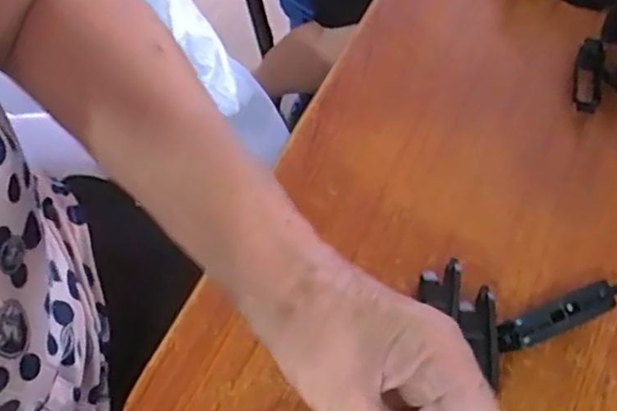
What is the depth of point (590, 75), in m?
0.42
